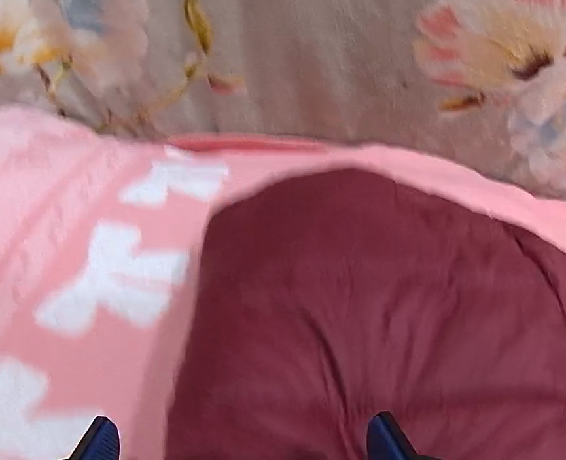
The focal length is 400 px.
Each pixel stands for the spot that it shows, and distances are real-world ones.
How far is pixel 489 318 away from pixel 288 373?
93 mm

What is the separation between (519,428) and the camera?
11.8 cm

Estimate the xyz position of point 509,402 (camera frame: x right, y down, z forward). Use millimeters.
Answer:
(89, 60, 127)

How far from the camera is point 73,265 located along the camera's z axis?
0.902 feet

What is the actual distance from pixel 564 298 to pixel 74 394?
0.27m

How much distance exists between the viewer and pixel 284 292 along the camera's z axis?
0.558ft

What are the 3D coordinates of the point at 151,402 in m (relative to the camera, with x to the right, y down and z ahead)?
(-0.070, 0.091, 0.193)

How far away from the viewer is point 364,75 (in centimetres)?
40.2

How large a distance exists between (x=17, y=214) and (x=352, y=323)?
0.940 feet

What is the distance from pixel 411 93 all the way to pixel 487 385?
35.0 centimetres

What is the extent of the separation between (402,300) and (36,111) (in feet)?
1.61

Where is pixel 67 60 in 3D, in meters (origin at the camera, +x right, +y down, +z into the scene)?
(-0.248, -0.219, 0.411)

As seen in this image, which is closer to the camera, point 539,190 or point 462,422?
point 462,422

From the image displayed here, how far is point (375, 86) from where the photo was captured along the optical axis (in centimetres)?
41.0

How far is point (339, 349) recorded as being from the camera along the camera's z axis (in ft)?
0.49

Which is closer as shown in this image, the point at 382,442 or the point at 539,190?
the point at 382,442

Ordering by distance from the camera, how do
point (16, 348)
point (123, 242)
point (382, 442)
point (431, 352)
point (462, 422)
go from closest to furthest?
point (382, 442) < point (462, 422) < point (431, 352) < point (16, 348) < point (123, 242)

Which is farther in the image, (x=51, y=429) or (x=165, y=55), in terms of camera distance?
(x=165, y=55)

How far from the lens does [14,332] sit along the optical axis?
0.22 metres

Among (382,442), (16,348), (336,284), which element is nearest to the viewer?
(382,442)

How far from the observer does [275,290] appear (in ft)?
0.56

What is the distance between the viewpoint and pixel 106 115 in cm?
47.0

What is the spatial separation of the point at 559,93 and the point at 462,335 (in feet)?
1.30
